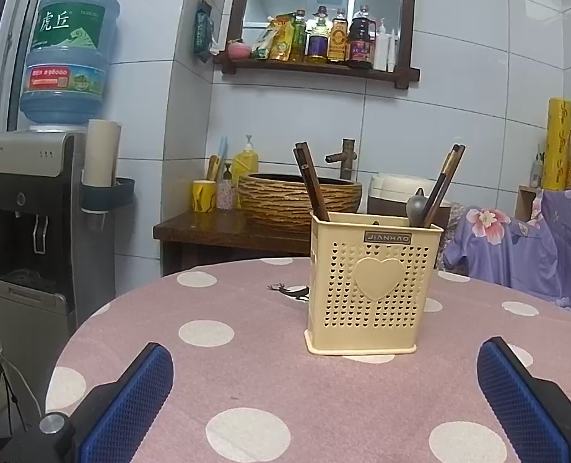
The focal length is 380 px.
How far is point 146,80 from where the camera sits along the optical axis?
1020mm

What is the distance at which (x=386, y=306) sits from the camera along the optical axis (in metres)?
0.41

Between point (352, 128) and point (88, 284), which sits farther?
point (352, 128)

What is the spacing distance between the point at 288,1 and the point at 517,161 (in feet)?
3.74

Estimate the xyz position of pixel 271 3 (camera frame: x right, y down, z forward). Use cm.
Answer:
(-7.7, -91.0, 132.4)

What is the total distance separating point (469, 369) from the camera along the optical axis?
0.38 m

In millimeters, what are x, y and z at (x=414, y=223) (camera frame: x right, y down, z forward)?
(156, -10, 445)

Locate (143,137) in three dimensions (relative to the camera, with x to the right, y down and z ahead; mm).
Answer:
(-425, -277, 1053)

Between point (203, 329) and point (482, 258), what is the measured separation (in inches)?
30.85

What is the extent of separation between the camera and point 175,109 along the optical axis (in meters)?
1.10

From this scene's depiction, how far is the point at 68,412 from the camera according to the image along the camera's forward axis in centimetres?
26.4

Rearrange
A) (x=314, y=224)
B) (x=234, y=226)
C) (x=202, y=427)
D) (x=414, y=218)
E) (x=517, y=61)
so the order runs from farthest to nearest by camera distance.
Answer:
(x=517, y=61) → (x=234, y=226) → (x=414, y=218) → (x=314, y=224) → (x=202, y=427)

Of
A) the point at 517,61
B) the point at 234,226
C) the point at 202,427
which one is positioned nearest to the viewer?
the point at 202,427

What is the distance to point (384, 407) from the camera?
321 mm

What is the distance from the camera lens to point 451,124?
1.34 meters

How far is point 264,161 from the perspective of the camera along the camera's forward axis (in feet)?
4.71

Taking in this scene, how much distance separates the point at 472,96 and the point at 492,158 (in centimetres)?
26.7

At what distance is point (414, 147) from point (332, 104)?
0.35m

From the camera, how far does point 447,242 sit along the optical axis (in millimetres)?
1007

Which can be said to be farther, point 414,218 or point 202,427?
point 414,218

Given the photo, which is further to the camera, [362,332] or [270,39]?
[270,39]

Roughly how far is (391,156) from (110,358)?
4.133 feet

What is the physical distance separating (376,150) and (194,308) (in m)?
1.08
